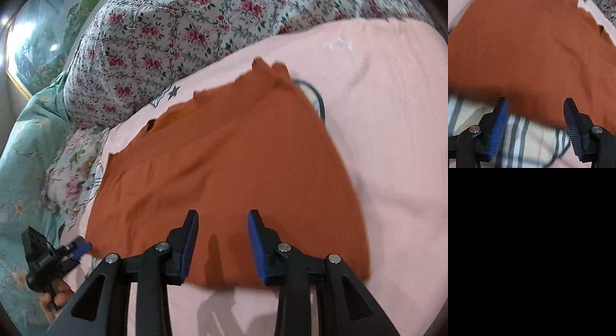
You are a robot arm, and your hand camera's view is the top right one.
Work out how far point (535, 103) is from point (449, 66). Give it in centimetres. 10.0 centimetres.
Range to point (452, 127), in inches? 4.2 inches.
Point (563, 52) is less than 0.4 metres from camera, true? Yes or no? Yes.
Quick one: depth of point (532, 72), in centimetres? 17.7 centimetres.
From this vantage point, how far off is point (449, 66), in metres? 0.115 metres.
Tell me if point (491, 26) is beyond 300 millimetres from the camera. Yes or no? No.
